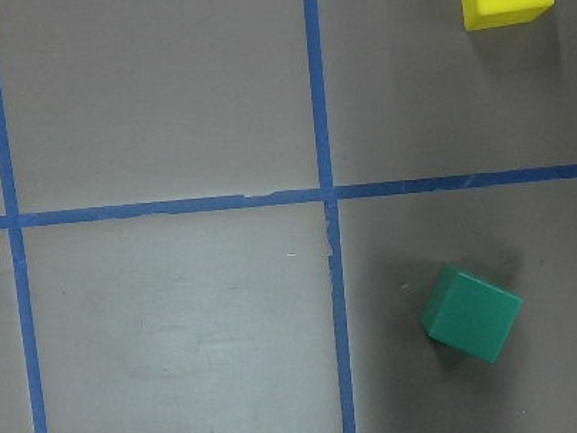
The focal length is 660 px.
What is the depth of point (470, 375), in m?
0.505
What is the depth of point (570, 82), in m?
0.480
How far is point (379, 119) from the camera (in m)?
0.486
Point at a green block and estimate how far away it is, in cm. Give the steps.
Location: (470, 313)
Opposite edges: (432, 297), (509, 331)
Span in pixels = √((509 - 432)² + (331 - 297)²) = 84 px
Real span ≈ 5.6 cm
Depth = focal length · real span / span in pixels = 660 · 5.6 / 84 = 44.0 cm
